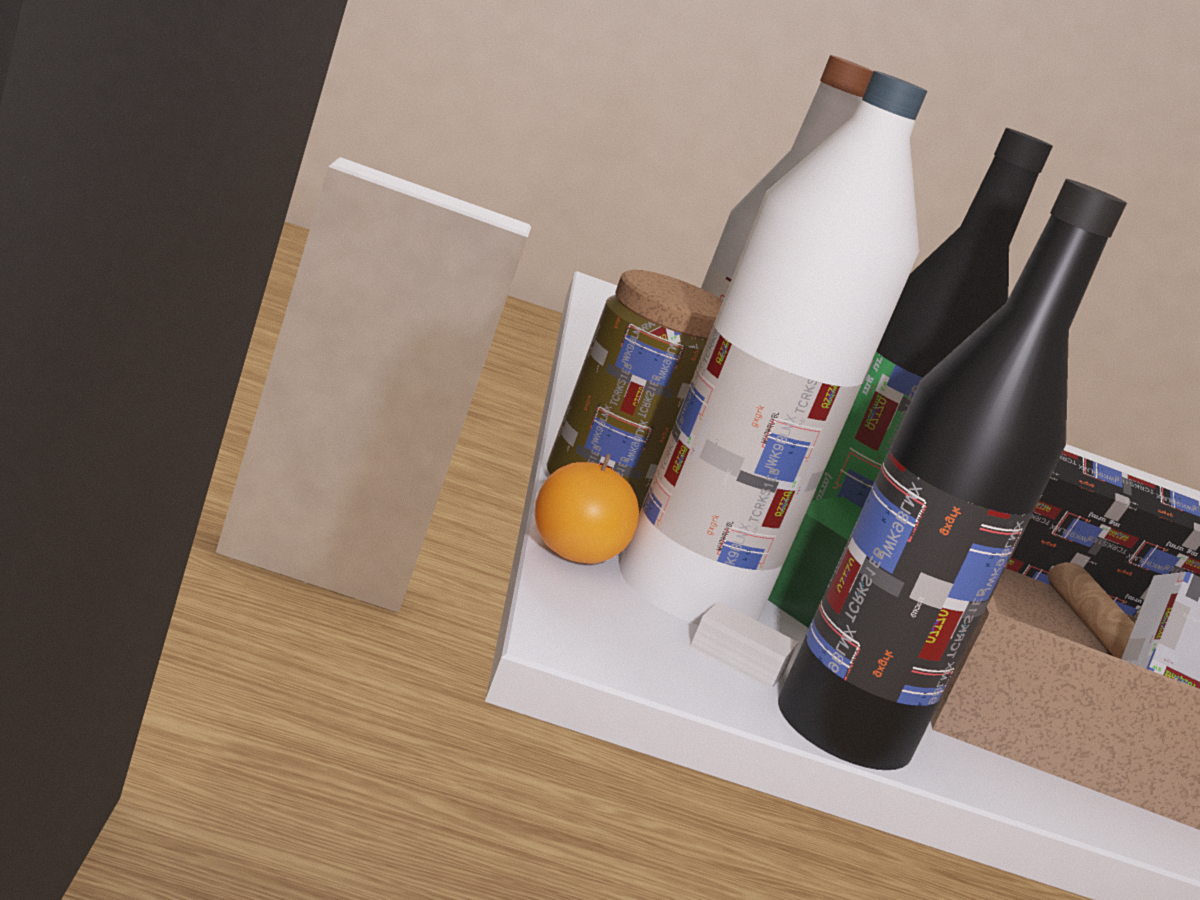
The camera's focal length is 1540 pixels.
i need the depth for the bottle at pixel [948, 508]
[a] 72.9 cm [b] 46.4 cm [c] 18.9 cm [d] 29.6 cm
[a] 72.9 cm
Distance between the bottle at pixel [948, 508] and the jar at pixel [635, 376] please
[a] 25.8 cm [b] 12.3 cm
[a] 25.8 cm
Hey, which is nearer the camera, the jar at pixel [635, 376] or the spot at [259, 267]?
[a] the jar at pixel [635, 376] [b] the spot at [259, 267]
[a] the jar at pixel [635, 376]
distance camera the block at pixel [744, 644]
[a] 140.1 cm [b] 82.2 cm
[b] 82.2 cm
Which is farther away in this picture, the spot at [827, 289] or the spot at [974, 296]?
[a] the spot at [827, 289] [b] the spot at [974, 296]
[b] the spot at [974, 296]
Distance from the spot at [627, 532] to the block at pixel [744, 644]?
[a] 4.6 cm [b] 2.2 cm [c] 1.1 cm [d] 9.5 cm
[d] 9.5 cm
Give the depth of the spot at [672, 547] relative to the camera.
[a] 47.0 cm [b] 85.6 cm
[b] 85.6 cm
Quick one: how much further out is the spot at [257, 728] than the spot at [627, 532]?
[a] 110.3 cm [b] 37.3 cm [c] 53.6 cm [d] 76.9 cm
[a] 110.3 cm
